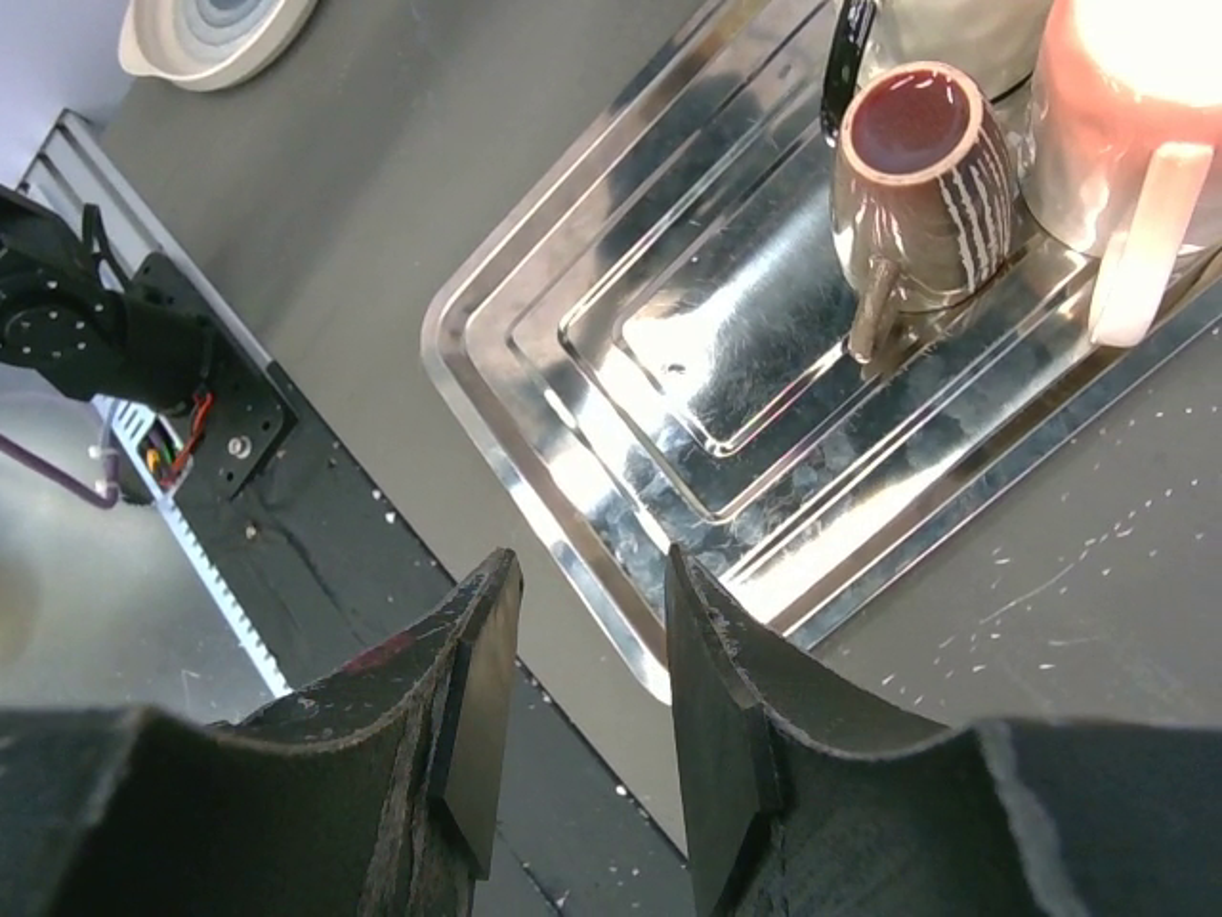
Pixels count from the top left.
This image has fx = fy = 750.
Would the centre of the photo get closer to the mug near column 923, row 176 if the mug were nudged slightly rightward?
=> No.
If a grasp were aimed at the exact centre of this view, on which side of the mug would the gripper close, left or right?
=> Left.
